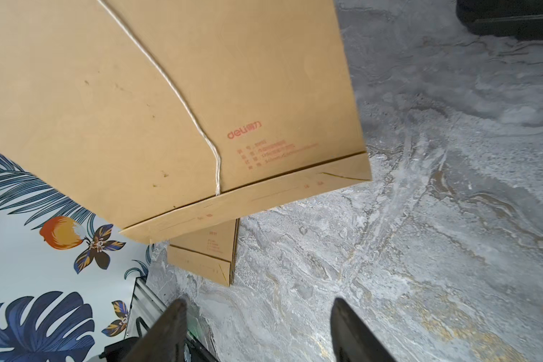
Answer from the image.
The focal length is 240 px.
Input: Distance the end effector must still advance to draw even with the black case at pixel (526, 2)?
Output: Around 181 mm to go.
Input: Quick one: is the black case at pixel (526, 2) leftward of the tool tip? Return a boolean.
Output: false
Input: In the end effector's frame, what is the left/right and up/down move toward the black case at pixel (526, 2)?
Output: Move the gripper 224 mm right and 119 mm up.
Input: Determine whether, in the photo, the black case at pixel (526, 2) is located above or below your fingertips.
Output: The black case at pixel (526, 2) appears above the fingertips in the photo.
